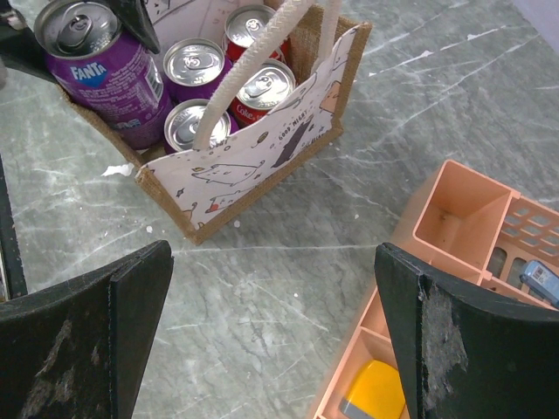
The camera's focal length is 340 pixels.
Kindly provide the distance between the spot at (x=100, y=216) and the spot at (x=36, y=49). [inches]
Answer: 7.7 in
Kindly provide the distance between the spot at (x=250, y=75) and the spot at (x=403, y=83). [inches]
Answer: 13.0 in
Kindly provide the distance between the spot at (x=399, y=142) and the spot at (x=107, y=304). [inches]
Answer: 15.0 in
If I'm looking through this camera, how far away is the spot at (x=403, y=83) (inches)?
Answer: 17.3 in
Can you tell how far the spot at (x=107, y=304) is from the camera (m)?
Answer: 0.092 m
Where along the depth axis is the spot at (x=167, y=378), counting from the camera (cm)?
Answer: 32.3 cm
